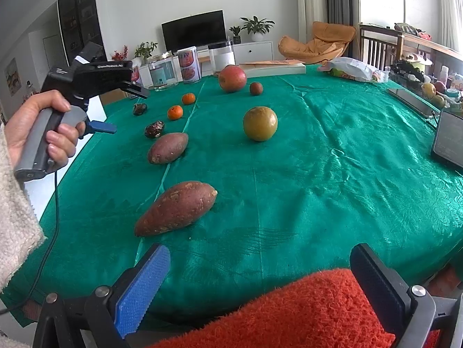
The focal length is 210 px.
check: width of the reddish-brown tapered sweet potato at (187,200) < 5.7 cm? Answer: yep
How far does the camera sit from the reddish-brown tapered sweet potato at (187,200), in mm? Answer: Depth: 184 mm.
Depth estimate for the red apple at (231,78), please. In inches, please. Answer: It's roughly 17.8 in from the lens.
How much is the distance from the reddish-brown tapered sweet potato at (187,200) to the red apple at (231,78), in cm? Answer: About 37.3 cm, straight-line.
